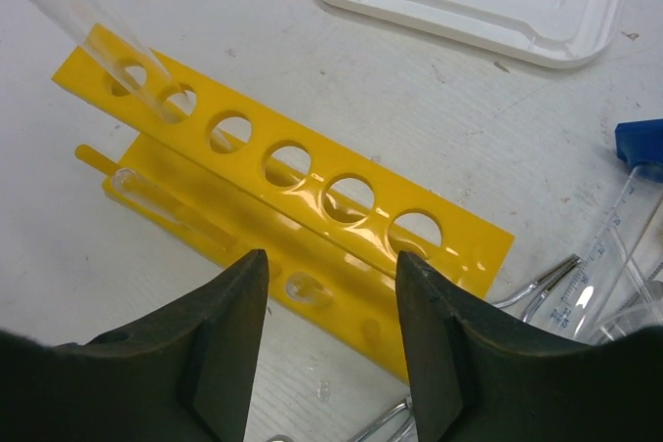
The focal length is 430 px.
Poking the yellow holed rack near (223, 195) so it moves toward the image's vertical centre line: right or left side?
left
To approach the blue cap near (657, 143) from its side facing away from the gripper, should you come in from the left or right, in the camera's view?
right
